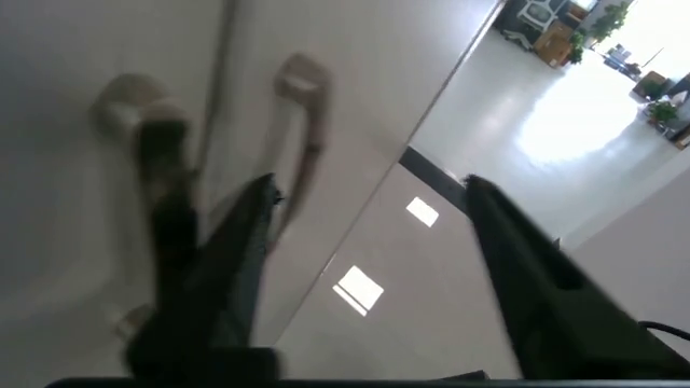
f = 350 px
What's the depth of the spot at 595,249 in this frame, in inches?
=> Looks like 50.5 inches.
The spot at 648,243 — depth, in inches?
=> 46.1 inches.
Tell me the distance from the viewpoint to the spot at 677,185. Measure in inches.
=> About 43.2 inches from the camera.
